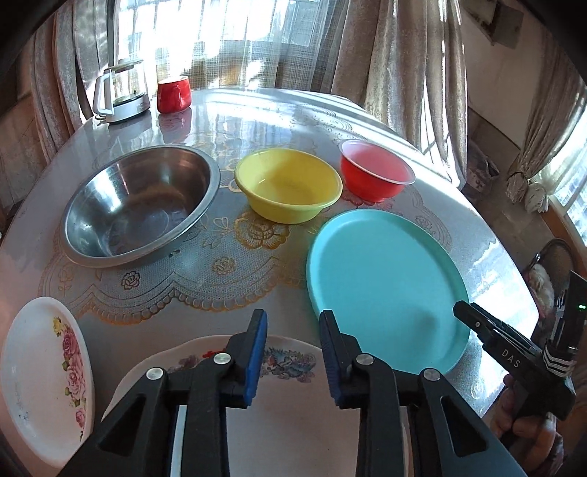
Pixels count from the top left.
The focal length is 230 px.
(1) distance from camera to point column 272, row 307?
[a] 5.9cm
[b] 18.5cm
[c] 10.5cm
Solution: b
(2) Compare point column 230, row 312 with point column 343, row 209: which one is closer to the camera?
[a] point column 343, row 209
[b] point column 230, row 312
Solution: b
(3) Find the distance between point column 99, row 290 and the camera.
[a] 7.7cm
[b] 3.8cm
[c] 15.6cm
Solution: c
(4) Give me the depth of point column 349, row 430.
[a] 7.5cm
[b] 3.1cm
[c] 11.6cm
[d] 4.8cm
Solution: c
